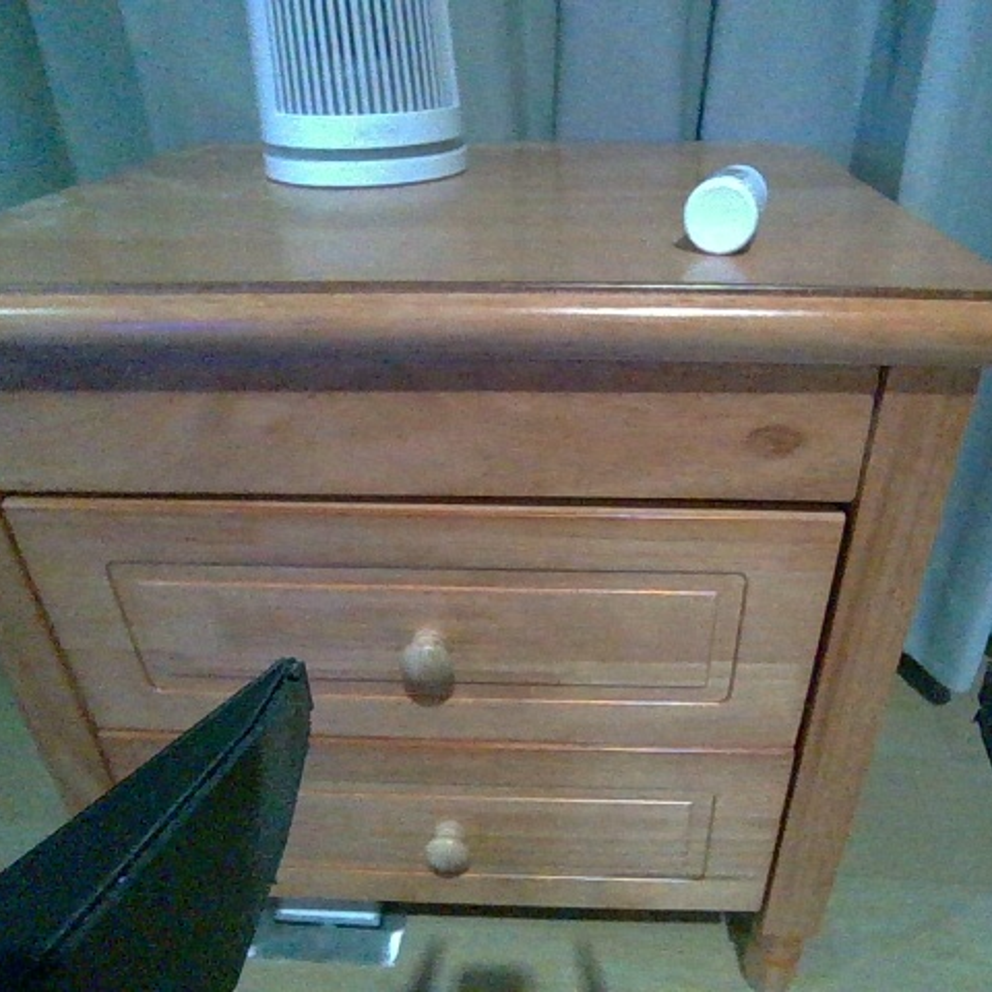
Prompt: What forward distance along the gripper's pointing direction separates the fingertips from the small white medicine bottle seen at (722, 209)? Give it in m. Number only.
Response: 0.273

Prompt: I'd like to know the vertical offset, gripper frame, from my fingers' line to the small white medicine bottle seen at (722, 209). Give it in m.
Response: 0.007 up

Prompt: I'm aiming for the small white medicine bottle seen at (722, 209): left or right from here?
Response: right

